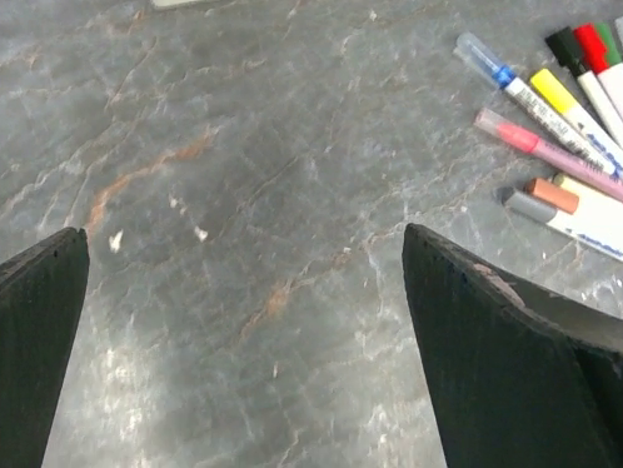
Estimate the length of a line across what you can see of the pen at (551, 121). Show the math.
Physical size ≈ 12.8 cm
Edges: (457, 38), (609, 173)
Size in the image = √((609 - 457)² + (173 - 38)²) = 203 px
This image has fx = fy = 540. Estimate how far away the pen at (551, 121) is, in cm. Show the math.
Depth = focal length · physical size / size in the image = 540 · 12.8 / 203 = 34.0 cm
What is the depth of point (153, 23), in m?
0.327
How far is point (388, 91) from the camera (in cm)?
34.0
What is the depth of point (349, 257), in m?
0.317
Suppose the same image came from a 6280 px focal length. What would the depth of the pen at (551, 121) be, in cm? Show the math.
Depth = focal length · physical size / size in the image = 6280 · 12.8 / 203 = 396.0 cm
